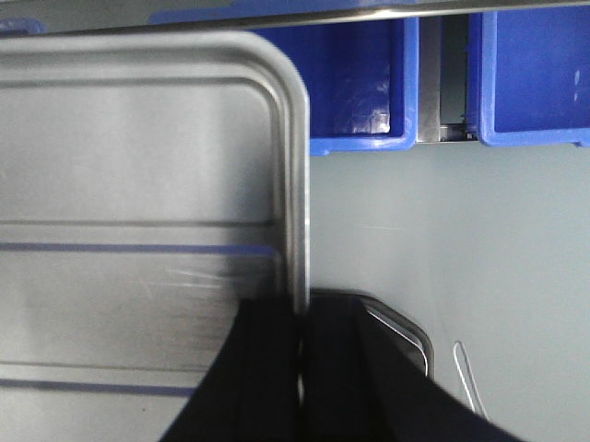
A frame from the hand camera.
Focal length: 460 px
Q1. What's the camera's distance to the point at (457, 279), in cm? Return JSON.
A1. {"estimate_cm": 91.4}

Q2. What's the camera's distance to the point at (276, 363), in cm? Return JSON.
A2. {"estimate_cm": 8.6}

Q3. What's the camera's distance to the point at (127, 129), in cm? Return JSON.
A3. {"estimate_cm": 12.2}

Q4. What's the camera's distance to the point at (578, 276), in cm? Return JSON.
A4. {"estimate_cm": 91.3}

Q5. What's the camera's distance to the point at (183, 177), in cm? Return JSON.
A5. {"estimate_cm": 12.3}

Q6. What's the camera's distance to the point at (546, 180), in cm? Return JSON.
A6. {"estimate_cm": 90.8}

